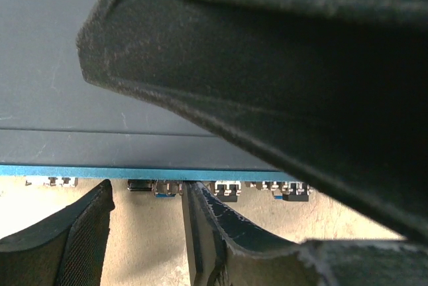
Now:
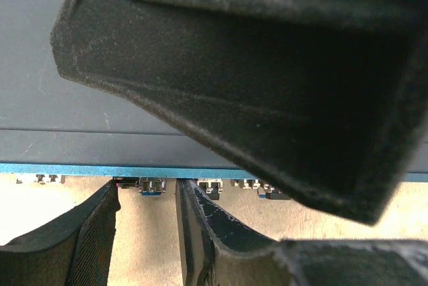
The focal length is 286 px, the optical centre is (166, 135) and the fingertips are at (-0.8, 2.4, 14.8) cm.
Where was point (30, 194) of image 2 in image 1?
[37, 196]
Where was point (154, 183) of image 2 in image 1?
[171, 185]
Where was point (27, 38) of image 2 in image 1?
[39, 31]
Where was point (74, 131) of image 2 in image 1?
[90, 132]
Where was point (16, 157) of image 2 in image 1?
[29, 159]
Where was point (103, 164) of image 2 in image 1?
[121, 167]
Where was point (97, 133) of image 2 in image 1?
[114, 133]
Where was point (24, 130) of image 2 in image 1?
[36, 130]
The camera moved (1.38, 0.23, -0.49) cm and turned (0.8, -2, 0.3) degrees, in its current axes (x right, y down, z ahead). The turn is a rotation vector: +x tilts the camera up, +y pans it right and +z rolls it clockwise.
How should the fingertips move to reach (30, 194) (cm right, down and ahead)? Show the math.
Match in image 1: (37, 196)
Lens distortion: small
Corrected for the turn = (37, 196) rotated by (-0.8, 2, -0.3) degrees = (49, 200)
Parallax in x = 49 − 30 = 19 px
Pixels from centre = 49 − 166 = -117 px
Depth = (focal length × move right − pixels from centre × move ahead) ÷ parallax = (286 × 1.38 − (-117) × (-0.49)) ÷ 19 = (394.68 − 57.33) ÷ 19 = 337.35 ÷ 19 = 17.8 cm
Right of the camera = (x − centre x) × depth ÷ focal length = (30 − 166) × 17.8 ÷ 286 = -8.5 cm
Down from the camera = (y − centre y) × depth ÷ focal length = (194 − 135) × 17.8 ÷ 286 = 3.7 cm
Offset = (right, down, depth) − fingertips = (-8.5, 3.7, 17.8) − (-0.8, 2.4, 14.8) = (-7.7, 1.3, 3.0) cm
Between the fingers? no
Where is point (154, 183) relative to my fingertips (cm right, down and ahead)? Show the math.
Match in image 1: (171, 185)
Lens distortion: small
Corrected for the turn = (171, 185) rotated by (-0.8, 2, -0.3) degrees = (181, 189)
Parallax in x = 181 − 154 = 27 px
Pixels from centre = 181 − 166 = 15 px
Depth = (focal length × move right − pixels from centre × move ahead) ÷ parallax = (286 × 1.38 − 15 × (-0.49)) ÷ 27 = (394.68 − (-7.35)) ÷ 27 = 402.03 ÷ 27 = 14.9 cm
Right of the camera = (x − centre x) × depth ÷ focal length = (154 − 166) × 14.9 ÷ 286 = -0.6 cm
Down from the camera = (y − centre y) × depth ÷ focal length = (183 − 135) × 14.9 ÷ 286 = 2.5 cm
Offset = (right, down, depth) − fingertips = (-0.6, 2.5, 14.9) − (-0.8, 2.4, 14.8) = (0.2, 0.1, 0.1) cm
Between the fingers? yes
